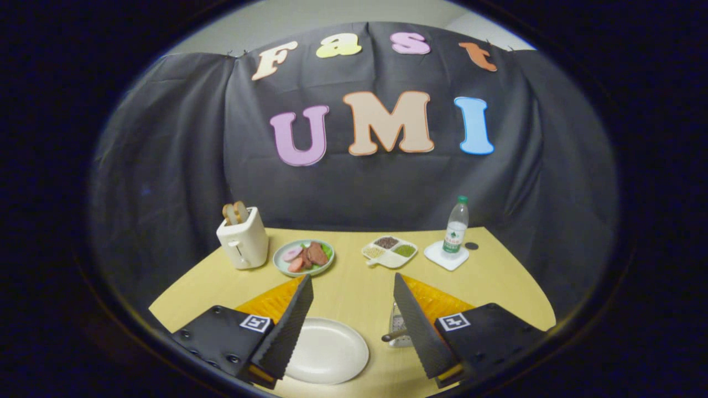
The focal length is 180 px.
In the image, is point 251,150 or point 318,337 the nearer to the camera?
point 318,337

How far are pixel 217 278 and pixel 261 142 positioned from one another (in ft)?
2.428

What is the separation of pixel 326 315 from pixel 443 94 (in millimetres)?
977

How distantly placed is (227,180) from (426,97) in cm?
117.9

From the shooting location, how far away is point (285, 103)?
687mm

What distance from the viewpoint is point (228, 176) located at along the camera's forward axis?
0.888 metres

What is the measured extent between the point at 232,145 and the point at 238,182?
26.2 centimetres

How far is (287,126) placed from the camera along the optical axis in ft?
2.388

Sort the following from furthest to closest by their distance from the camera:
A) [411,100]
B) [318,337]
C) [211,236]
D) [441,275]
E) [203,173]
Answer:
[211,236]
[203,173]
[411,100]
[441,275]
[318,337]

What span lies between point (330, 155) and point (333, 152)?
0.066 feet

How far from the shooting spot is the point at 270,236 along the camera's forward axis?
757 mm

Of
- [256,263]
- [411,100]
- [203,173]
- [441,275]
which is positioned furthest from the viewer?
[203,173]

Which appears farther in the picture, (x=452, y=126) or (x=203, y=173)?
(x=203, y=173)

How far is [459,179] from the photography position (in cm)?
68.7

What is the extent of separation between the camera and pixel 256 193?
889mm

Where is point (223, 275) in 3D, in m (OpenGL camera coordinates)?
(-0.478, -0.285, -0.471)

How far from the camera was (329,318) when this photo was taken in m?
0.343

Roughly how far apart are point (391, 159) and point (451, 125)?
31.4cm

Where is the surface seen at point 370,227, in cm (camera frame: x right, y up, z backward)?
(6.3, -11.5, -84.6)

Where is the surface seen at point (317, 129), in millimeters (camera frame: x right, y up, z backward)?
(-176, 384, -716)

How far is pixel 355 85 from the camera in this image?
0.618 meters

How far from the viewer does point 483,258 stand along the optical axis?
0.468 m

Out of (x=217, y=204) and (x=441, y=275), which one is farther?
(x=217, y=204)
